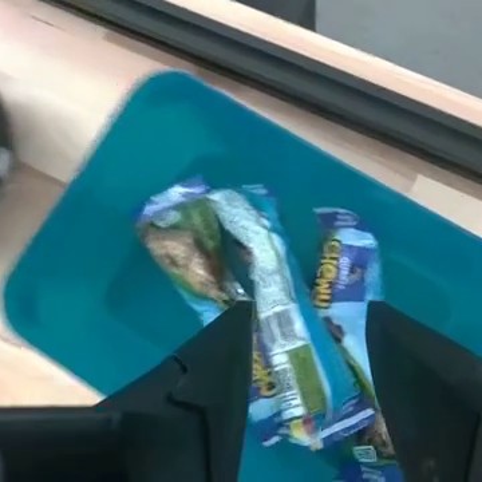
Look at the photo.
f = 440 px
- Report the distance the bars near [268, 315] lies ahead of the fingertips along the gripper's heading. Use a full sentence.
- Moving straight along its axis, the tool tip reaches the level of the bars near [268, 315] after 7.1 centimeters.
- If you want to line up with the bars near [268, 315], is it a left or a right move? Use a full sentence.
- To grasp the bars near [268, 315], the jaws have to slide left.
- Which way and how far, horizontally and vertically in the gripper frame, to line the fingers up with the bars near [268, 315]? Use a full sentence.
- The sideways and vertical offset from the gripper's axis to the bars near [268, 315] is 1.1 centimeters left and 4.0 centimeters down.
